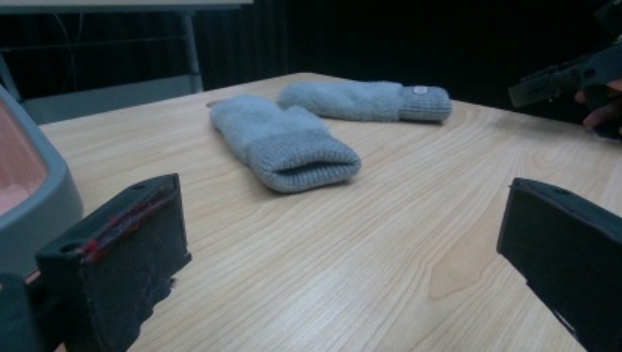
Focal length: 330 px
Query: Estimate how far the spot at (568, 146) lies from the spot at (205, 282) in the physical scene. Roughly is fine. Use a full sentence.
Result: The estimated distance from the spot at (568, 146) to the spot at (205, 282) is 374 mm.
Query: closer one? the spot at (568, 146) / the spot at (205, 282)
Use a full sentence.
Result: In the depth comparison of the spot at (568, 146) and the spot at (205, 282), the closer one is the spot at (205, 282).
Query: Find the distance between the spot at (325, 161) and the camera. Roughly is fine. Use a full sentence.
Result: The z-distance from the camera to the spot at (325, 161) is 259 mm.
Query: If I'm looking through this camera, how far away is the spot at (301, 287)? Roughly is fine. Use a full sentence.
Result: The distance from the camera to the spot at (301, 287) comes out to 174 mm.
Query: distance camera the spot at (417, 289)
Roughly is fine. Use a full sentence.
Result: In camera coordinates, the spot at (417, 289) has a depth of 172 mm.
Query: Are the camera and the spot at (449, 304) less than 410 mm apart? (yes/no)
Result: Yes.
